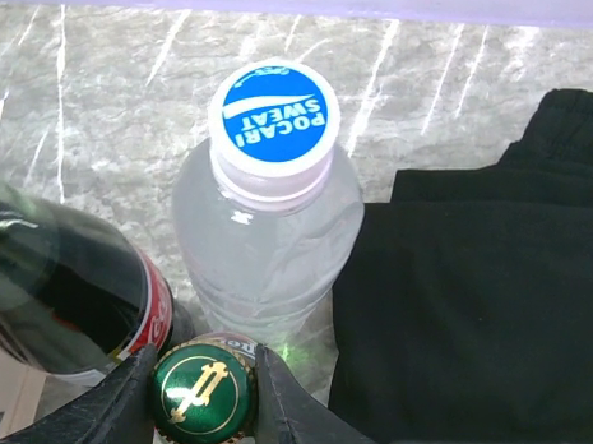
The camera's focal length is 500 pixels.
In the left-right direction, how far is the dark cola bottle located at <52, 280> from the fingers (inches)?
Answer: 1.5 inches to the left
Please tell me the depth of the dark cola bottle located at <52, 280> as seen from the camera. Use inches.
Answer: 4.9 inches
